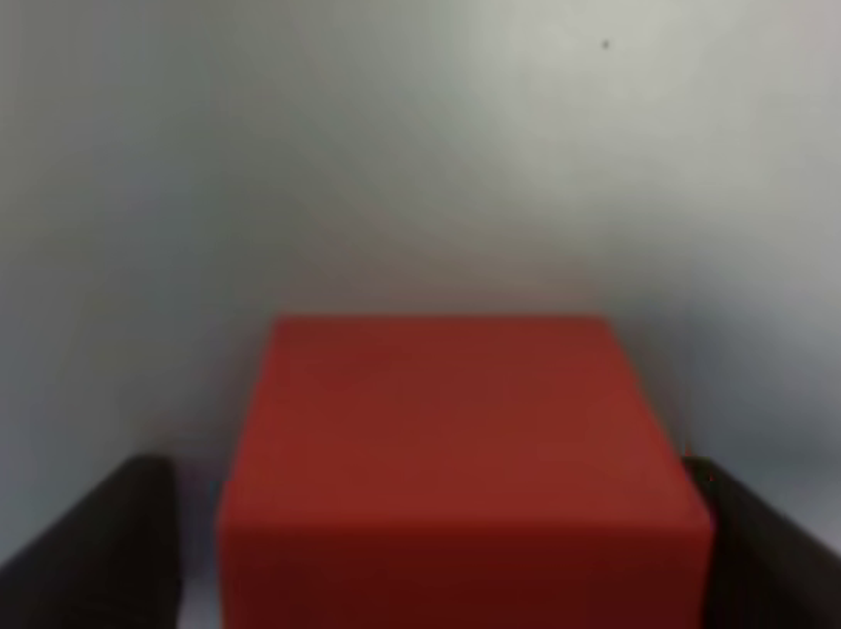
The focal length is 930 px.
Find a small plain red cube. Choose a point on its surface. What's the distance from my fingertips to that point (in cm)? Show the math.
Where the fingertips would meet: at (423, 492), depth ≈ 12.4 cm
Small plain red cube: at (457, 460), depth ≈ 8.7 cm
Forward = object depth - fingertip depth = 8.7 - 12.4 = -3.7 cm
Right of the fingertips ≈ 0.2 cm
Down from the fingertips ≈ -1.2 cm
Distance = √(forward² + right² + down²) = √((-3.7)² + 0.2² + (-1.2)²) = 3.9 cm
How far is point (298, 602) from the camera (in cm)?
8.1
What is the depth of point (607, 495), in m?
0.083
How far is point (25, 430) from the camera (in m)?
0.123
